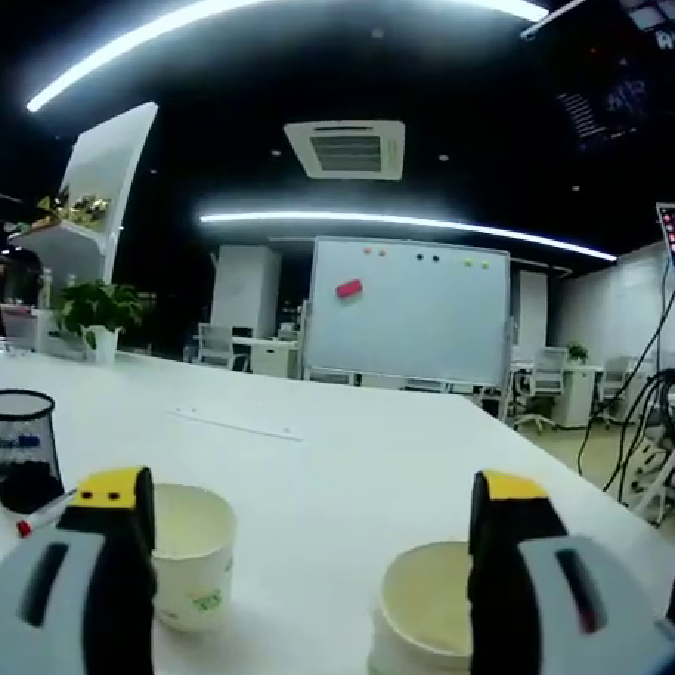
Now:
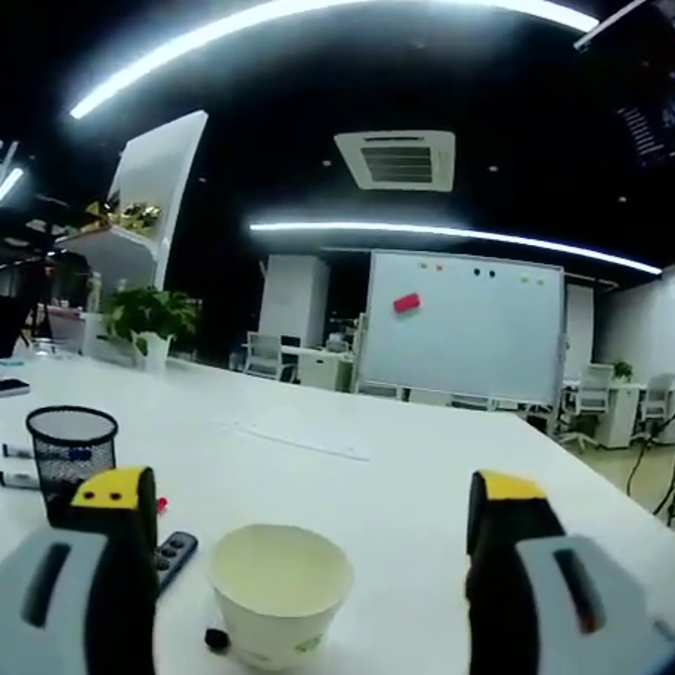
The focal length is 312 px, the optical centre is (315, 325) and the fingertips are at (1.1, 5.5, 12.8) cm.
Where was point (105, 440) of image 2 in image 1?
[42, 415]
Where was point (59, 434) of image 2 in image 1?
[3, 411]
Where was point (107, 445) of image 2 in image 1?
[44, 420]
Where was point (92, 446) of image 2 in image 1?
[32, 422]
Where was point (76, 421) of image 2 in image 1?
[19, 402]
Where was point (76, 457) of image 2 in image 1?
[24, 442]
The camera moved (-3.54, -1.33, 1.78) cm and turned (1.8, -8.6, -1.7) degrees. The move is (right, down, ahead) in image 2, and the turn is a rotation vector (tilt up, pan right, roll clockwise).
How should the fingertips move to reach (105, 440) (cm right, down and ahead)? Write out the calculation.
Same point in image 1: (42, 415)
Lens distortion: large, but it has little effect on this depth
Without the rotation = (42, 415) rotated by (-1.8, 8.6, 1.7) degrees = (111, 409)
Parallax in y = 409 - 440 = -31 px
Pixels from centre = 409 - 325 = 84 px
Depth = (focal length * move down - pixels from centre * move ahead) / parallax = (312 * (-1.33) - 84 * 1.78) / (-31) = (-414.96 - 149.52) / (-31) = -564.48 / (-31) = 18.2 cm
Right of the camera ~ -15.6 cm
Down from the camera ~ 8.6 cm
Offset = (right, down, depth) - fingertips = (-15.6, 8.6, 18.2) - (1.1, 5.5, 12.8) = (-16.7, 3.1, 5.4) cm
Would closing now pinch that exact spot? no
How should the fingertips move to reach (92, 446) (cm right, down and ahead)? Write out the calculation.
Same point in image 1: (32, 422)
Lens distortion: large, but it has little effect on this depth
Without the rotation = (32, 422) rotated by (-1.8, 8.6, 1.7) degrees = (103, 414)
Parallax in y = 414 - 446 = -32 px
Pixels from centre = 414 - 325 = 89 px
Depth = (focal length * move down - pixels from centre * move ahead) / parallax = (312 * (-1.33) - 89 * 1.78) / (-32) = (-414.96 - 158.42) / (-32) = -573.38 / (-32) = 17.9 cm
Right of the camera ~ -17.0 cm
Down from the camera ~ 9.2 cm
Offset = (right, down, depth) - fingertips = (-17.0, 9.2, 17.9) - (1.1, 5.5, 12.8) = (-18.1, 3.7, 5.1) cm
Would closing now pinch that exact spot? no
